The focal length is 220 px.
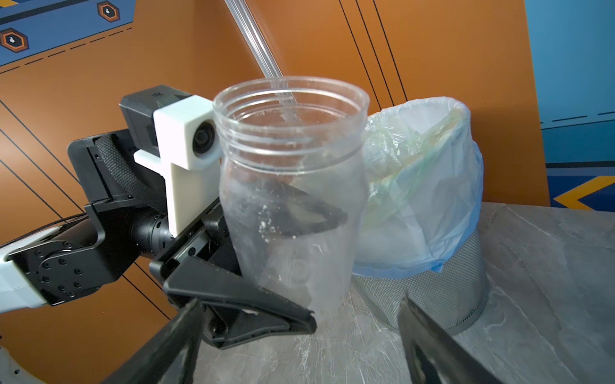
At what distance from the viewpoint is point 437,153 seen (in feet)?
0.67

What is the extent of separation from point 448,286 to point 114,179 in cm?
39.5

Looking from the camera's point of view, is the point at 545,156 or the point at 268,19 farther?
the point at 268,19

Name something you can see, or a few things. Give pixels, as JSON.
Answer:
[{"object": "empty clear jar", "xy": [292, 200]}]

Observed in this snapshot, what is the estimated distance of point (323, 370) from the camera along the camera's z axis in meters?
0.38

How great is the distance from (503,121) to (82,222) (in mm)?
629

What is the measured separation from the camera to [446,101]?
11.17 inches

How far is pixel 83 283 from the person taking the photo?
0.19 m

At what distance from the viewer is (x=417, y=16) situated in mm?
399

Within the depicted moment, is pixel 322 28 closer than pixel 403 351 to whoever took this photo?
No

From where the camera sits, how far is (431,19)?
386 mm

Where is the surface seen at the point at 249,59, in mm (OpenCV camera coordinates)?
(-176, -410, 737)

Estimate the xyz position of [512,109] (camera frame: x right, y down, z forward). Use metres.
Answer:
(0.372, -0.127, 0.377)

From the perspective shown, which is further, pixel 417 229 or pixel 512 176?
pixel 512 176

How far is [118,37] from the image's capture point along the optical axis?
0.56 metres

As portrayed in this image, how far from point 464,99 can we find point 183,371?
543 millimetres

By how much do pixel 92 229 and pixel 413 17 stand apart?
1.840 feet

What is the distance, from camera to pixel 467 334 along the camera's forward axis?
0.32m
